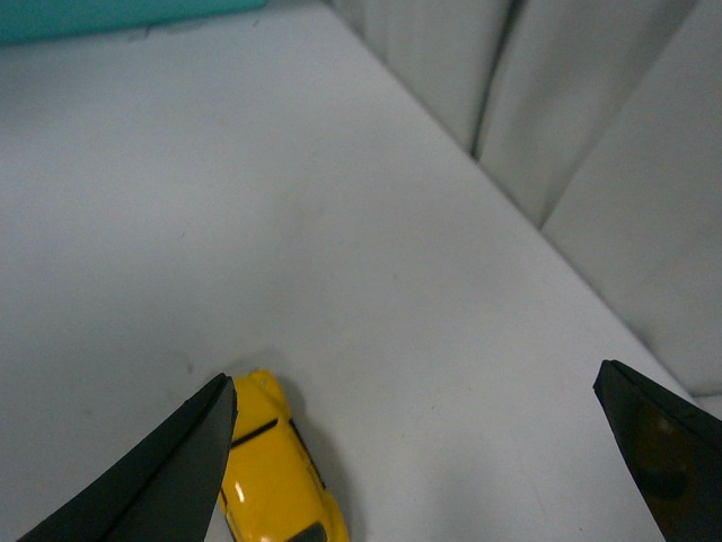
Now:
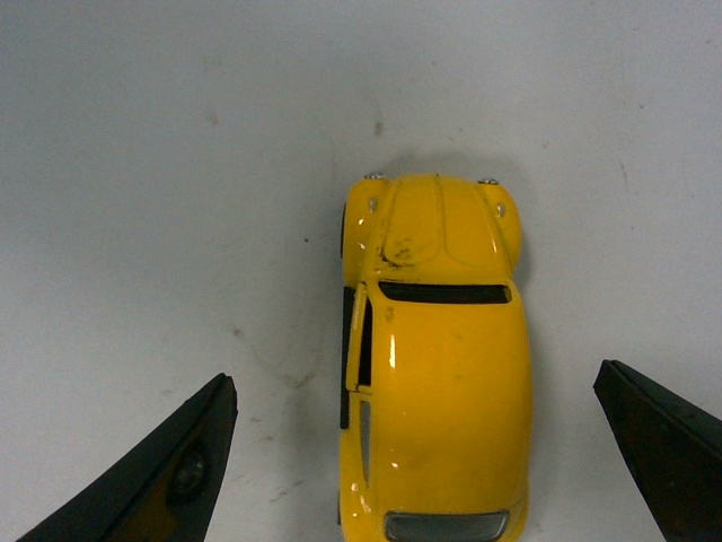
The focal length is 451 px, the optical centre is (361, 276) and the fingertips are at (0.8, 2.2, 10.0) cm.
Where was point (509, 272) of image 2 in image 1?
[280, 410]
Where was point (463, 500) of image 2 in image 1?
[295, 528]
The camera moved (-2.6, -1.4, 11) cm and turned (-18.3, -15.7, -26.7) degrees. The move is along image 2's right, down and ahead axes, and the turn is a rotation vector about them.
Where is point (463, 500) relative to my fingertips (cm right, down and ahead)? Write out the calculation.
In image 1: (295, 528)
Lens distortion: small
Corrected for the turn = (295, 528) rotated by (18.3, 15.7, 26.7) degrees = (354, 341)
Parallax in y = 341 - 500 = -159 px
Pixels from centre = 341 - 276 = 65 px
Depth = (focal length * move down - pixels from centre * move ahead) / parallax = (451 * (-1.4) - 65 * 11) / (-159) = (-631.4 - 715) / (-159) = -1346.4 / (-159) = 8.5 cm
Right of the camera = (x - centre x) * depth / focal length = (463 - 361) * 8.5 / 451 = 1.9 cm
Down from the camera = (y - centre y) * depth / focal length = (500 - 276) * 8.5 / 451 = 4.2 cm
Offset = (right, down, depth) - fingertips = (1.9, 4.2, 8.5) - (0.8, 2.2, 10.0) = (1.1, 2.0, -1.5) cm
Would closing now pinch that exact spot? yes
